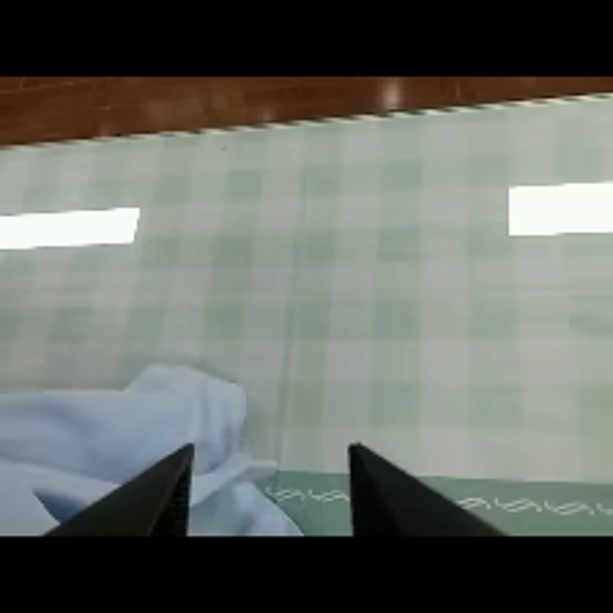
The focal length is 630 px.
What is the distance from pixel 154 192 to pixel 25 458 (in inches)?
12.07

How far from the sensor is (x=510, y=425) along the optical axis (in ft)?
1.61

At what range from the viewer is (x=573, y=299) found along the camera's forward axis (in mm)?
524

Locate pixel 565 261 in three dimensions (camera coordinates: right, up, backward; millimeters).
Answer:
(257, 68, -540)

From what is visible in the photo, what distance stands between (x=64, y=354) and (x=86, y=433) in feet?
0.36

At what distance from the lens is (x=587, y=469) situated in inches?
18.28

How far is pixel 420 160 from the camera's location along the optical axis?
617mm

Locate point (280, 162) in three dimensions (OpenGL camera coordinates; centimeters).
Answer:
(1.5, 18.6, -65.4)

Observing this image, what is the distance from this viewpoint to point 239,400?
54.7 cm

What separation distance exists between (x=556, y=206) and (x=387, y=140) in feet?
0.58

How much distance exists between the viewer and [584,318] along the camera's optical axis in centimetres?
51.5

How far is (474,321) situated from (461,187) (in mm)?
142

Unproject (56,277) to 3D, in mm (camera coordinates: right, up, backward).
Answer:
(-219, 66, -655)

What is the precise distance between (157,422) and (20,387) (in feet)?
0.53

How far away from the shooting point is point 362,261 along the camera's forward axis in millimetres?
583

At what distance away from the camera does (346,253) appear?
0.59m

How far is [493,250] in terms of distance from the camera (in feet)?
1.83

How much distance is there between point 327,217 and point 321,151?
8.3cm
